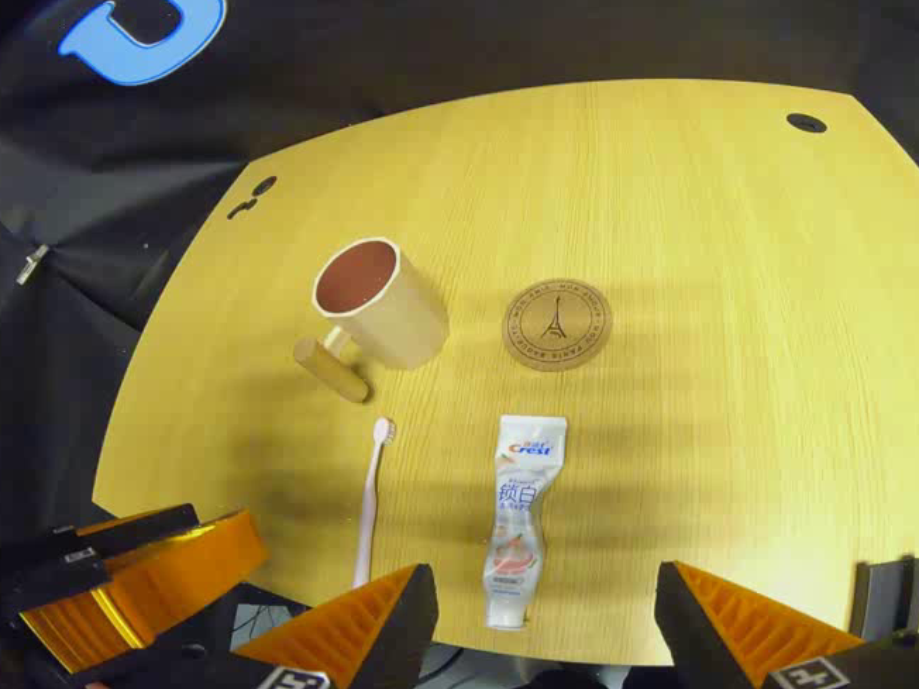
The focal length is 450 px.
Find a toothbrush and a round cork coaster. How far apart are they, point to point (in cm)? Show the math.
Toothbrush: at (385, 426), depth ≈ 35.3 cm
Round cork coaster: at (560, 320), depth ≈ 36.9 cm
Offset across the image ≈ 17.3 cm
Depth offset = 36.9 - 35.3 = 1.6 cm
Straight-line distance = √(offset across the image² + depth offset²) = √(17.3² + 1.6²) = 17.4 cm
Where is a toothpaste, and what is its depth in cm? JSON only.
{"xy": [529, 443], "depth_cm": 30.9}
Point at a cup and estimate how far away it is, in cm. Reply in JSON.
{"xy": [379, 302], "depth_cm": 29.9}
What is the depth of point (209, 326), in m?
0.508
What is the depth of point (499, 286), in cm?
40.6
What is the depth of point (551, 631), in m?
0.264
